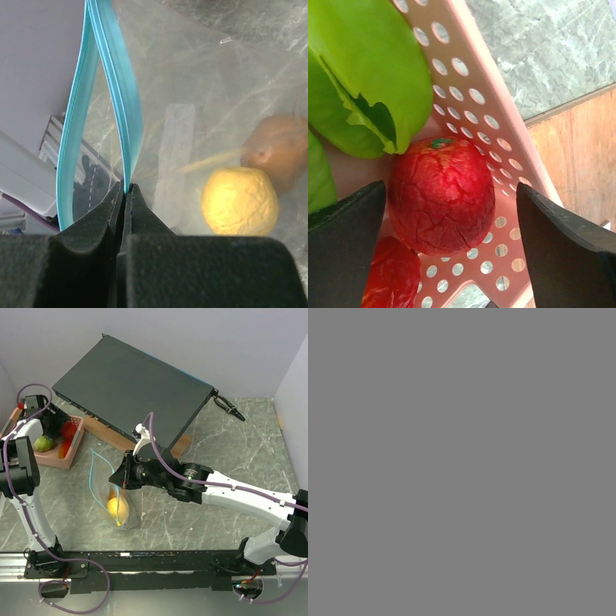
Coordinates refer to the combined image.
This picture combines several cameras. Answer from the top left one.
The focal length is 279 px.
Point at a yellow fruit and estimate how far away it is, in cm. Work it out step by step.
Pixel: (240, 200)
Opposite edges: (201, 200), (278, 200)
Size in pixels = 278 − 201 = 77 px
Physical size ≈ 6.8 cm
Distance = focal length × physical size / size in pixels = 279 × 6.8 / 77 = 24.6 cm
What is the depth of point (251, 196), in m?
0.246
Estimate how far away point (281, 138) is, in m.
0.295
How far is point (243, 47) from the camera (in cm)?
36.7
